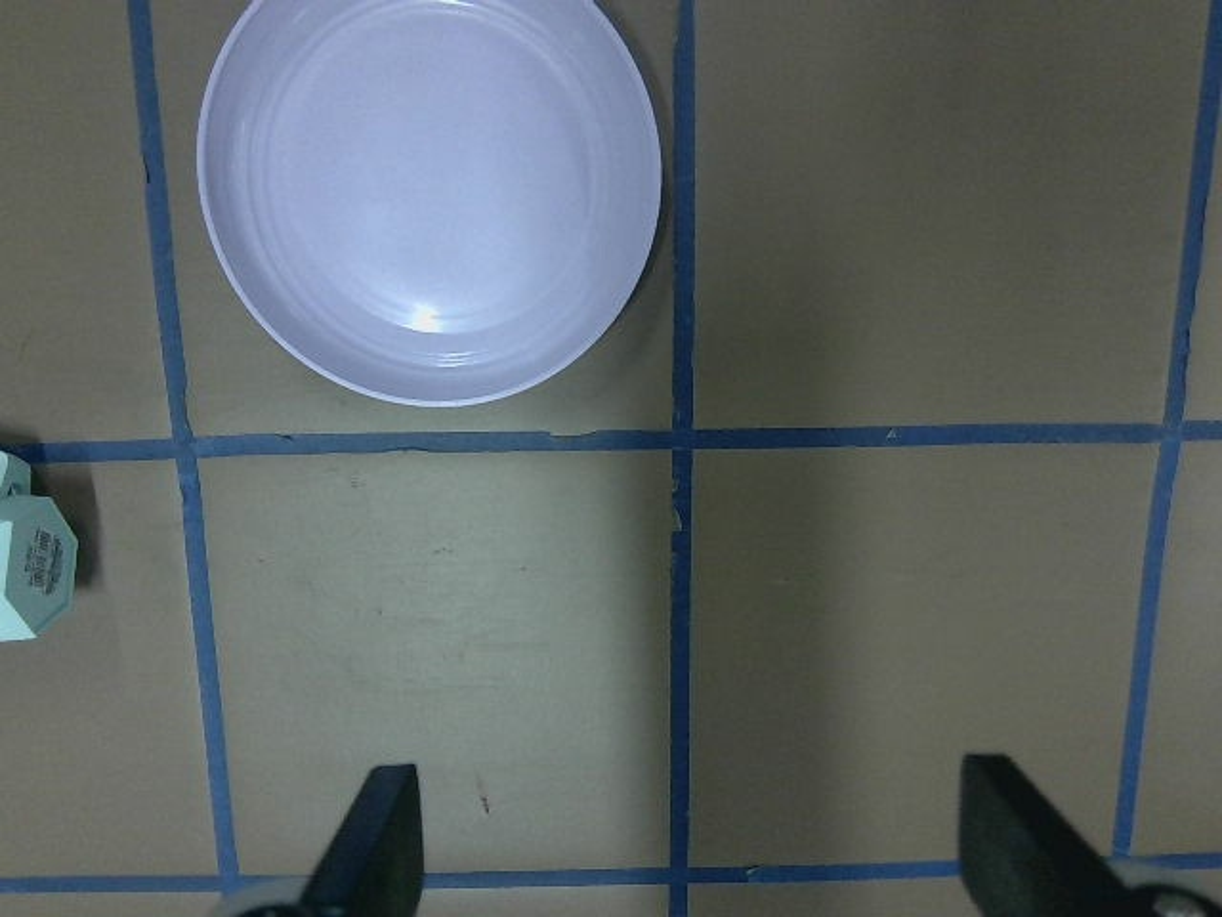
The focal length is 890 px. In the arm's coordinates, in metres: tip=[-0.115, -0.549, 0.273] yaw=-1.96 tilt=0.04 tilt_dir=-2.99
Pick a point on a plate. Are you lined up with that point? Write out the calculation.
Plate: at (430, 172)
Going straight down, the gripper lands at: (633, 494)
Offset right in the image: about -0.090 m
Offset up in the image: about 0.153 m
Image right, in the arm's axes = (cos(yaw), sin(yaw)) = (cos(-1.96), sin(-1.96)) = (-0.379, -0.925)
Image up, in the arm's axes = (-sin(yaw), cos(yaw)) = (0.925, -0.379)
Move = offset right * image right + offset up * image up = -0.090 * (-0.379, -0.925) + 0.153 * (0.925, -0.379) = (0.176, 0.025) m
Goal = tip + move = (-0.115, -0.549) + (0.176, 0.025) = (0.061, -0.524) m
Length of the move = sqrt(0.176^2 + 0.025^2) = 0.178 m
Lined up (within 0.02 m)? 0.178 >= 0.02, so no
